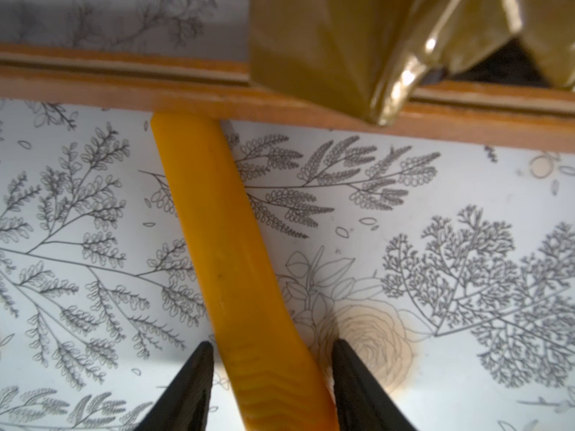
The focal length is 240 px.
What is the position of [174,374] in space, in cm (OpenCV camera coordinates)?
(-4.8, 6.3, 10.0)

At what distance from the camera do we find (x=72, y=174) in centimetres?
9.0

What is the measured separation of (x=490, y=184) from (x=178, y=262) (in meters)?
0.120

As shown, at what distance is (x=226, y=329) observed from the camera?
0.085 meters

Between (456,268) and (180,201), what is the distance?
4.11 inches

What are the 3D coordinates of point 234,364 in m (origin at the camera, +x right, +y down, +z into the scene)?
(-0.019, 0.050, 0.086)

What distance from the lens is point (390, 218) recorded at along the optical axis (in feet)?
0.308

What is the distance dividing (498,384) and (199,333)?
4.69 inches

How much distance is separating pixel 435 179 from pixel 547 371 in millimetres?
82

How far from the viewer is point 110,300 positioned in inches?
3.78

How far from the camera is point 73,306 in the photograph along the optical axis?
9.6cm

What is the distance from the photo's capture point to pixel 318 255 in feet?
0.311

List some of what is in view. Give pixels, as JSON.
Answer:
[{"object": "art knife", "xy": [219, 230]}]

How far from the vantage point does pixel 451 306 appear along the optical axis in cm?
9.8

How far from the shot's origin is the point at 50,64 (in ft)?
0.192
